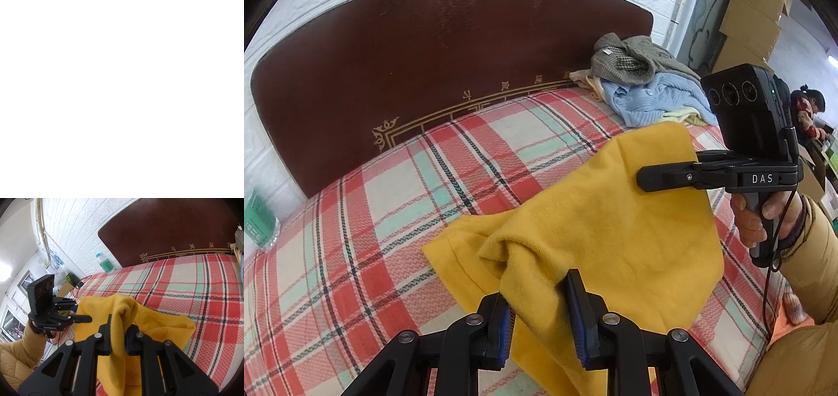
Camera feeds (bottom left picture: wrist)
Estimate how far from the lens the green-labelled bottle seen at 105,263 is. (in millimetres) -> 560mm
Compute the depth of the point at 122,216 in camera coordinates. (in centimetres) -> 26.1cm
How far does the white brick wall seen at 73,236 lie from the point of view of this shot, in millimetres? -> 536mm
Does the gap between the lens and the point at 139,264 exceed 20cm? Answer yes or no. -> yes
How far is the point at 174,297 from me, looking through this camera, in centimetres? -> 18.8cm
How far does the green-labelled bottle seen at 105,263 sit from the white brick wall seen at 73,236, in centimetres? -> 34.2cm
